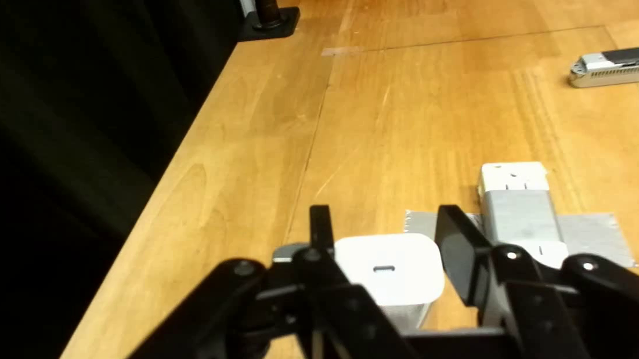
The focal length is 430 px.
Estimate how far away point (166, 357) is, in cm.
8.6
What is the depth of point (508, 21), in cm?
54.0
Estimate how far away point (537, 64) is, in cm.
46.5
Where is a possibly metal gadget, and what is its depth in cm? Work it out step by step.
Location: (623, 68)
Edge pixels: (622, 48), (626, 83)
Apparent size = √((626 - 622)² + (83 - 48)²) = 35 px
True size ≈ 3.3 cm
Depth = focal length × true size / apparent size = 430 × 3.3 / 35 = 40.5 cm
